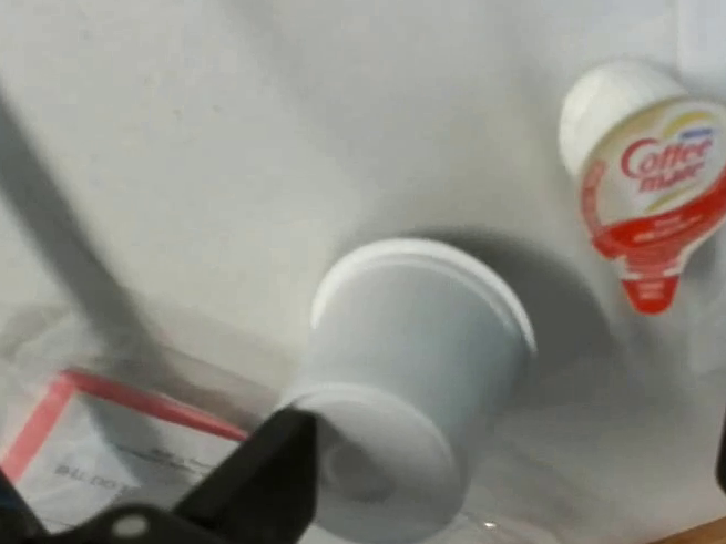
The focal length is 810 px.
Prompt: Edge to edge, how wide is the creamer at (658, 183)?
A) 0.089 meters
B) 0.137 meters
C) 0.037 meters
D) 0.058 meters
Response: C) 0.037 meters

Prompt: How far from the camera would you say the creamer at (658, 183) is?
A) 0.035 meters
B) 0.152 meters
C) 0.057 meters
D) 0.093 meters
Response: B) 0.152 meters

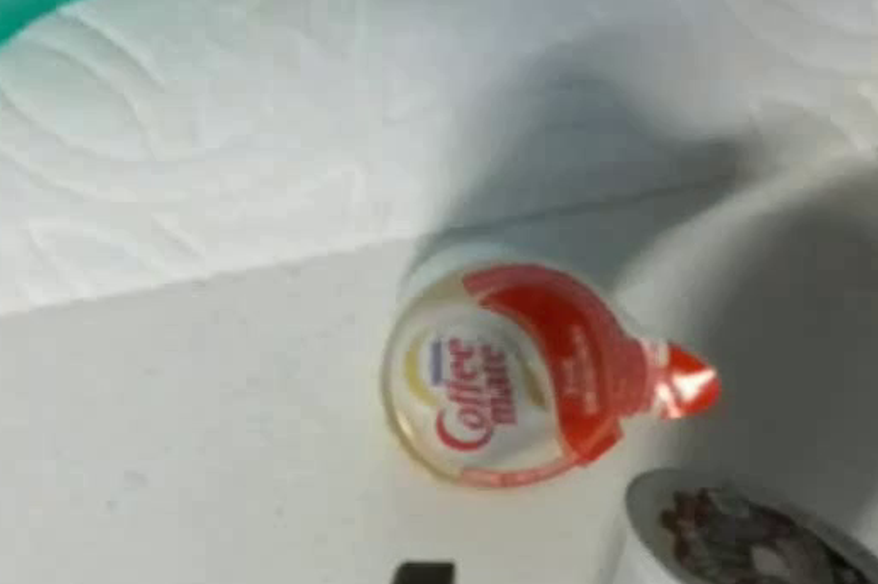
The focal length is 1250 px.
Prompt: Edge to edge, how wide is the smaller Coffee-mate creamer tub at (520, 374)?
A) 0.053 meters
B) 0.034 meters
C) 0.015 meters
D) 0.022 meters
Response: B) 0.034 meters

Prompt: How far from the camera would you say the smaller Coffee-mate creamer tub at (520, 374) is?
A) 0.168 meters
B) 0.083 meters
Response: A) 0.168 meters

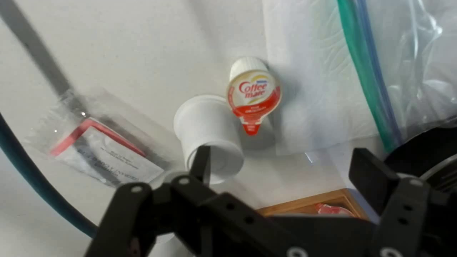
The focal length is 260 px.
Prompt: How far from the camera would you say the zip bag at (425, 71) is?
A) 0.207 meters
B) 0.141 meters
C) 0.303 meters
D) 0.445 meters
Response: A) 0.207 meters

